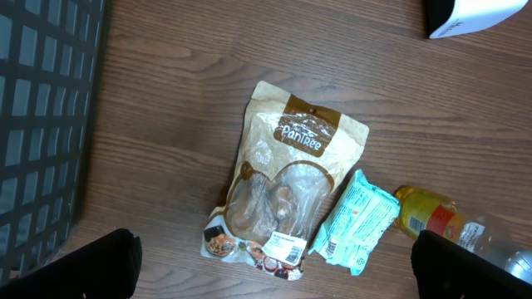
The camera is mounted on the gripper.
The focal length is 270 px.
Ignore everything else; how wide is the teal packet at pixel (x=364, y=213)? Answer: 7.1 centimetres
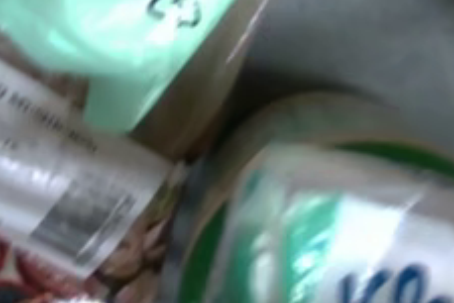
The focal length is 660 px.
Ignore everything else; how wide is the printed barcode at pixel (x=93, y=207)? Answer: 1.3 centimetres
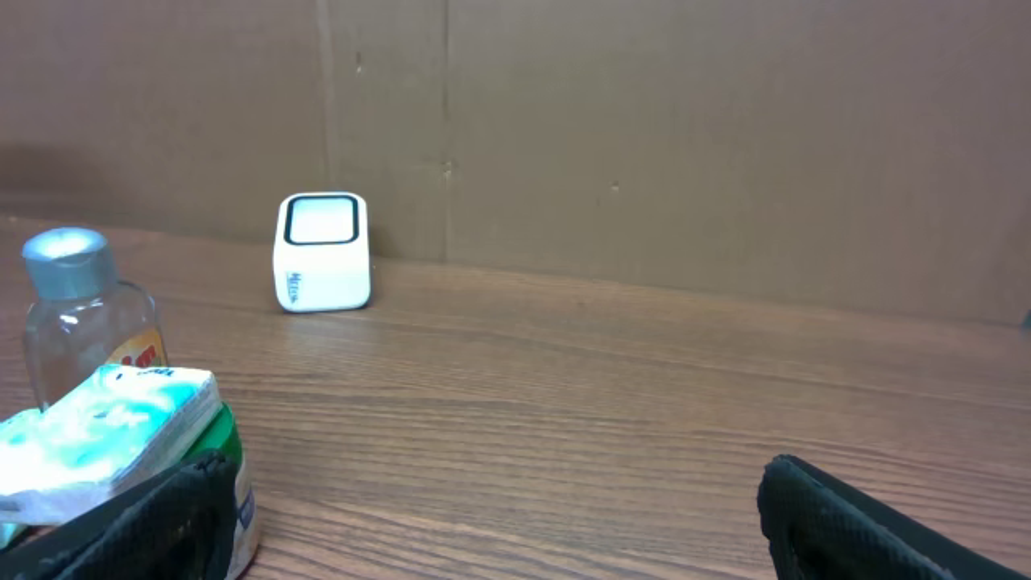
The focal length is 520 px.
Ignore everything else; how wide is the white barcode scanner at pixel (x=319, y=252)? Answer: 8.7 centimetres
